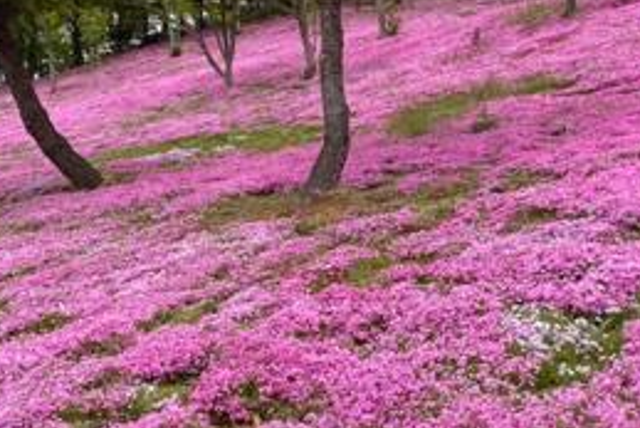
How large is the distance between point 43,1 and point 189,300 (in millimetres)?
12054

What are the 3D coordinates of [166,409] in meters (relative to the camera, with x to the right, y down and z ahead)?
(-1.56, 1.98, 9.10)

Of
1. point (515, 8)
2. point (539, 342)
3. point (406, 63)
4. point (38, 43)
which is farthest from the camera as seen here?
point (38, 43)

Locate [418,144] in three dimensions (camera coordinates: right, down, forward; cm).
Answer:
(227, -160, 2050)

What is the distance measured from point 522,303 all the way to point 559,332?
0.90m

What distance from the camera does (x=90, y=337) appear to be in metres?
11.5

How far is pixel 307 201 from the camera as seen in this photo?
55.5 ft

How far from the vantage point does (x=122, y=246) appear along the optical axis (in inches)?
639

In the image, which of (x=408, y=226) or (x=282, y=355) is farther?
(x=408, y=226)

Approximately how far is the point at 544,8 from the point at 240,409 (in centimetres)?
3781

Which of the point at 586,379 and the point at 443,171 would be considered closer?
the point at 586,379

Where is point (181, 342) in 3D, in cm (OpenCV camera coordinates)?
(-165, 153, 1065)

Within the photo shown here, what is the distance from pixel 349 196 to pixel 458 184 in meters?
2.02

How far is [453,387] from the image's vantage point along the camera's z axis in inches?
342

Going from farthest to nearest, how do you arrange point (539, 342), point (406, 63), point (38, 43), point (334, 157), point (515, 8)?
point (38, 43), point (515, 8), point (406, 63), point (334, 157), point (539, 342)

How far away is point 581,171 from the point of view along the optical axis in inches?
604

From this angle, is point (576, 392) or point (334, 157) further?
point (334, 157)

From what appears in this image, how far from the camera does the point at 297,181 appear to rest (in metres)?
18.9

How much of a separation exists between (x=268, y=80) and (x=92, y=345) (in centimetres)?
3084

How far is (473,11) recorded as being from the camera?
5341cm

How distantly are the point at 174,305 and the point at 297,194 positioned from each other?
5.85 metres

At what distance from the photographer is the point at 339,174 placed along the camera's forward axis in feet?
57.3

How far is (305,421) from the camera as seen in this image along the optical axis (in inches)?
338
